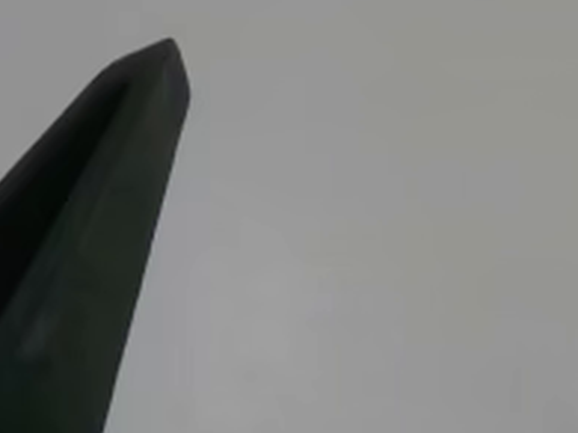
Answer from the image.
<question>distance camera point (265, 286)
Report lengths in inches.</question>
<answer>It's 11.4 inches away.</answer>
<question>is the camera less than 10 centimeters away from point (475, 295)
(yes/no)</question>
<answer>No</answer>
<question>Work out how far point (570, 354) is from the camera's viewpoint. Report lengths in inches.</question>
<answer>It's about 10.0 inches away.</answer>
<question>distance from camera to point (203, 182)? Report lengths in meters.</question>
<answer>That's 0.322 meters.</answer>
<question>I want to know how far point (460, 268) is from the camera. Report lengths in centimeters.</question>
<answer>It's about 27.9 centimeters away.</answer>
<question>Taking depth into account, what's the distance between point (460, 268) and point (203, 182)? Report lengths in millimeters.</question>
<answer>I get 92 millimeters.</answer>
